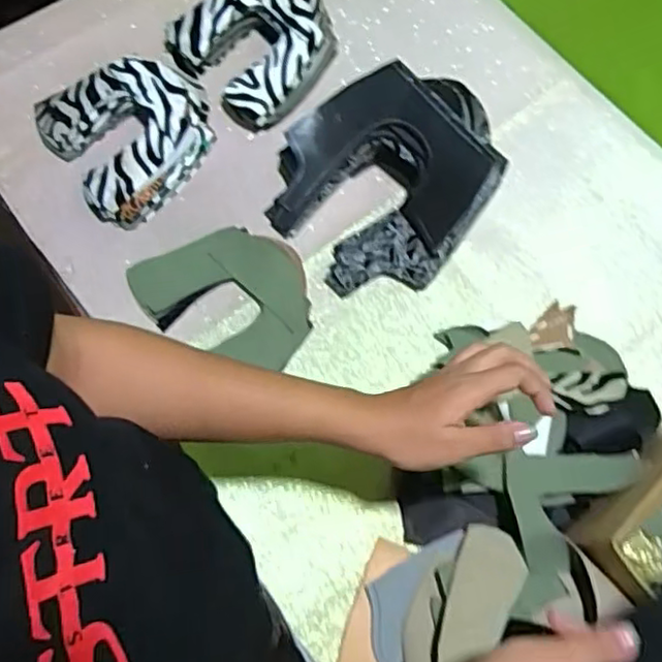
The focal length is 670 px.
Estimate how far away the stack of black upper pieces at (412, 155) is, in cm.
65.2
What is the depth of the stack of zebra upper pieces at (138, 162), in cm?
70.1
